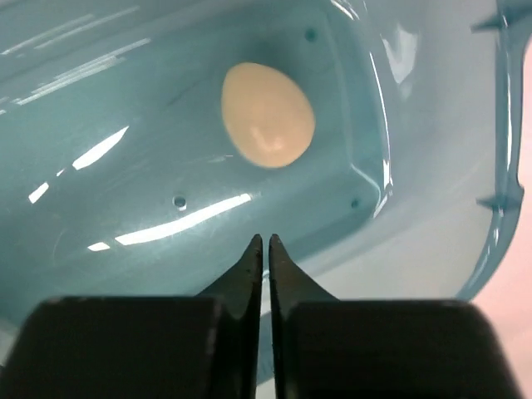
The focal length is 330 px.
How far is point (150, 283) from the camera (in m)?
0.242
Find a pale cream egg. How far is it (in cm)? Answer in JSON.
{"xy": [267, 111], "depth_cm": 20.8}
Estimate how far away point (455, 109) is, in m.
0.247
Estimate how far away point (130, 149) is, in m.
0.199
